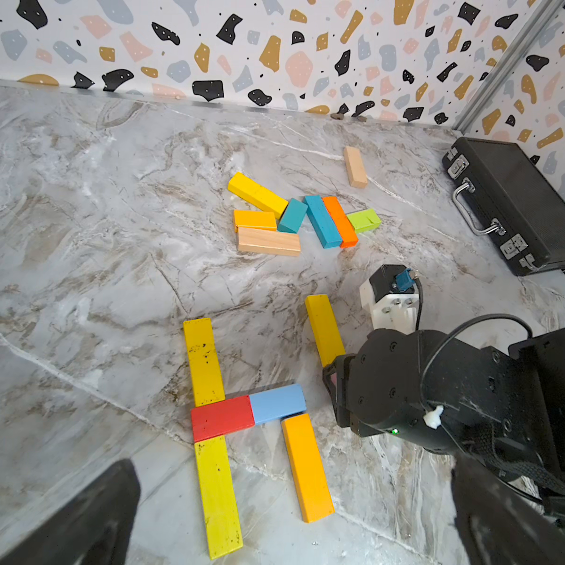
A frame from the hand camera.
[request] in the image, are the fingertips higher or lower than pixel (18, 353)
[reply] lower
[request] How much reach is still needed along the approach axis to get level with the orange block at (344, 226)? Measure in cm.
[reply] around 43.0 centimetres
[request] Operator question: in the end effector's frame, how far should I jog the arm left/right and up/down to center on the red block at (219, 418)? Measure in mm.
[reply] left by 74 millimetres; down by 159 millimetres
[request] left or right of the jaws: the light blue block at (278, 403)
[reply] left
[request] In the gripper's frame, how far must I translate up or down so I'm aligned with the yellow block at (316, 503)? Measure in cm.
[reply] down by 22.0 centimetres
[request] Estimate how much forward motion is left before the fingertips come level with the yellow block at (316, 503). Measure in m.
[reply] around 0.126 metres
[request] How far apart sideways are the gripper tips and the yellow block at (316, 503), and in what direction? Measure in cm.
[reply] right by 2.2 centimetres
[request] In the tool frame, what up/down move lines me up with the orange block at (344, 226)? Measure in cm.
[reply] down by 5.0 centimetres
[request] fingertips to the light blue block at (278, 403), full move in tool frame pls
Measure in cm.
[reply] left by 1.6 centimetres; down by 16.4 centimetres; forward by 19.3 centimetres
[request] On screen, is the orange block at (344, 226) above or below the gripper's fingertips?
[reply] above
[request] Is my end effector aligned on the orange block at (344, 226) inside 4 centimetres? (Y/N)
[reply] N
